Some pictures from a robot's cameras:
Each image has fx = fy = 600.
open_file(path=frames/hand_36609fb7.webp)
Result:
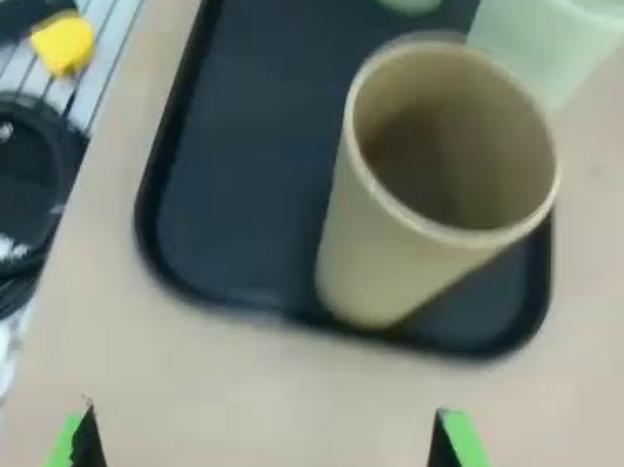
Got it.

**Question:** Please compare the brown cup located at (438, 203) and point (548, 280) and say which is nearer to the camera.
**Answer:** brown cup located at (438, 203)

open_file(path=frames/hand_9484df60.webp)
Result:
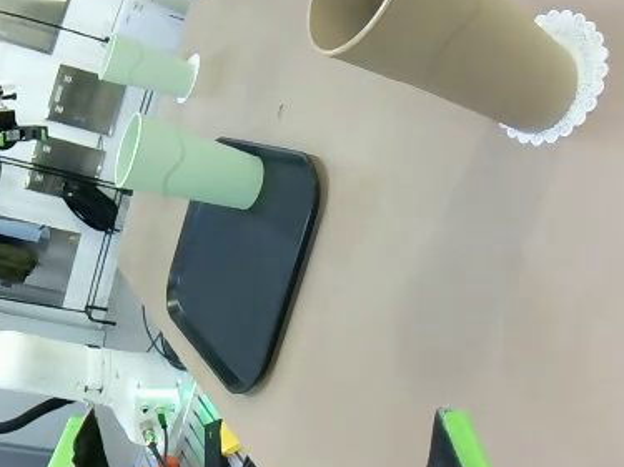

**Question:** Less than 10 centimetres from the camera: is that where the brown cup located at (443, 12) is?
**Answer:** No

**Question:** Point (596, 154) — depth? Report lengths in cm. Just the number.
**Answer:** 33.2

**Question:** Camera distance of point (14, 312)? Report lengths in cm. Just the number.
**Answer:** 409.1

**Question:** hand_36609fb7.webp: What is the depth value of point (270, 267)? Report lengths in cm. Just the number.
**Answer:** 35.9

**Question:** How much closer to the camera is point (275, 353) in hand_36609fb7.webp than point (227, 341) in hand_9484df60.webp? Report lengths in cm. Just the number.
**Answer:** 33.7

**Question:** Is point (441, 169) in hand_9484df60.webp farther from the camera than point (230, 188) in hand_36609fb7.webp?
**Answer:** Yes

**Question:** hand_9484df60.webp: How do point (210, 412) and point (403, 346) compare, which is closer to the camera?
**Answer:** point (403, 346)

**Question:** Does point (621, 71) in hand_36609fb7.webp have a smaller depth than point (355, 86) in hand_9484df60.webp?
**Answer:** Yes

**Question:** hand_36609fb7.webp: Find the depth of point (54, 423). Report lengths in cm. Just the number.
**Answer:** 31.0

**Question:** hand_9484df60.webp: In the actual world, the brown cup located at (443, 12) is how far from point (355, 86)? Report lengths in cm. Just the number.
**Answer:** 29.8

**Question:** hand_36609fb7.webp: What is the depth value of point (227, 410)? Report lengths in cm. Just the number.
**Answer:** 32.8

